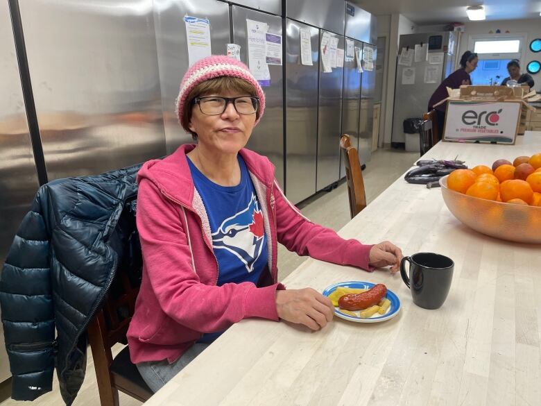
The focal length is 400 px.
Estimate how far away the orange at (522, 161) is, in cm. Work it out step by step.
Edge pixels: (512, 163), (529, 157)
Real size ≈ 6.8 cm
Size in the image = √((529 - 512)² + (163 - 157)²) = 18 px
Depth = focal length · real size / size in the image = 400 · 6.8 / 18 = 151.1 cm
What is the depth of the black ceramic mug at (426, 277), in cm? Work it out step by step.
Edge pixels: (426, 252), (426, 309)
Real size ≈ 12.2 cm
Size in the image = 309 - 252 = 57 px
Depth = focal length · real size / size in the image = 400 · 12.2 / 57 = 85.6 cm
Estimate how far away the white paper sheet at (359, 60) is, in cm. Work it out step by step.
Edge pixels: (357, 47), (360, 73)
Real size ≈ 32.8 cm
Size in the image = √((360 - 357)² + (73 - 47)²) = 26 px
Depth = focal length · real size / size in the image = 400 · 32.8 / 26 = 504.6 cm
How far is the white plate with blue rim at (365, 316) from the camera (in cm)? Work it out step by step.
Edge pixels: (323, 295), (397, 295)
Real size ≈ 15.7 cm
Size in the image = 397 - 323 = 74 px
Depth = focal length · real size / size in the image = 400 · 15.7 / 74 = 84.9 cm
